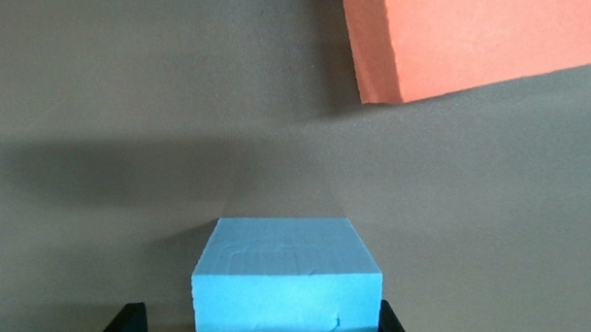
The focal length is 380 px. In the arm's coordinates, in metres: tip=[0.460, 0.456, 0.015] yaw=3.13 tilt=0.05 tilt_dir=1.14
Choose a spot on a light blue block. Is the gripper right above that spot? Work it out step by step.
Light blue block: at (284, 325)
Where the gripper would land: (257, 308)
Error right in the image ~ 0.012 m
Error up in the image ~ 0.015 m (measured parallel to the ground, though from here the point appears below the landing spot)
Image right, in the arm's axes = (cos(yaw), sin(yaw)) = (cos(3.13), sin(3.13)) = (-1.000, 0.012)
Image up, in the arm's axes = (-sin(yaw), cos(yaw)) = (-0.012, -1.000)
Move = error right * image right + error up * image up = 0.012 * (-1.000, 0.012) + 0.015 * (-0.012, -1.000) = (-0.012, -0.015) m
Goal = tip + move = (0.460, 0.456) + (-0.012, -0.015) = (0.448, 0.441) m
Distance to move = sqrt((-0.012)**2 + (-0.015)**2) = 0.019 m
Lined up (within 0.02 m)? 0.019 < 0.02, so yes
